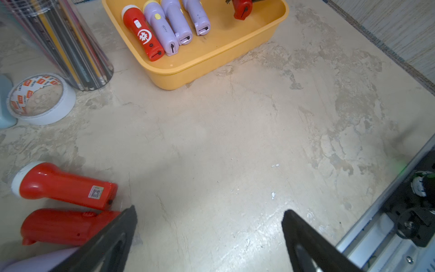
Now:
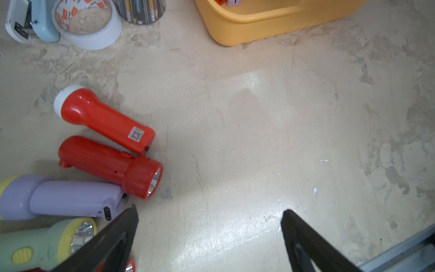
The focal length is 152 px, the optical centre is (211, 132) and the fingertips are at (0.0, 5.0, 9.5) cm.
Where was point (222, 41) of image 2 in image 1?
[167, 87]
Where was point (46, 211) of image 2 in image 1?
out of view
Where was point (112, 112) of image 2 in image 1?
[71, 177]
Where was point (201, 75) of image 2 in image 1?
[154, 119]
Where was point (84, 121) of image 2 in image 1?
[44, 194]
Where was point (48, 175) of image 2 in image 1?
[13, 257]
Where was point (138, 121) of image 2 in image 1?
[98, 178]
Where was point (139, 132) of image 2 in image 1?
[99, 189]
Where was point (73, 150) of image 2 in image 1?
[35, 225]
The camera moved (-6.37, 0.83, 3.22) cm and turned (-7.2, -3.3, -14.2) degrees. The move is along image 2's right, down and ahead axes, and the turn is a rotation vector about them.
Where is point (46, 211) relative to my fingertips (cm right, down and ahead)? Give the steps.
Same point in image 1: out of view, so can't triangulate
Depth ~ 16.5 cm
Right of the camera ~ -18.0 cm
Down from the camera ~ 8.1 cm
From the fingertips = (right, down, depth) - fingertips = (-18.0, 8.1, 16.5) - (0.0, 5.0, 9.5) = (-18.0, 3.1, 7.0) cm
Between the fingers? no
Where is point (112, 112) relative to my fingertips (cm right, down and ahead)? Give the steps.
Same point in image 1: (71, 177)
Lens distortion: small
Without the rotation = (71, 177) rotated by (7.2, 3.3, 14.2) degrees = (84, 123)
Shift in x = 84 - 112 = -28 px
Pixels from centre = 84 - 211 = -127 px
Depth = (focal length * move right - pixels from centre * move ahead) / shift = (152 * (-6.37) - (-127) * 3.22) / (-28) = (-968.24 - (-408.94)) / (-28) = -559.3 / (-28) = 20.0 cm
Right of the camera ~ -13.0 cm
Down from the camera ~ -2.4 cm
From the fingertips = (right, down, depth) - fingertips = (-13.0, -2.4, 20.0) - (0.0, 5.0, 9.5) = (-13.0, -7.4, 10.5) cm
Between the fingers? no
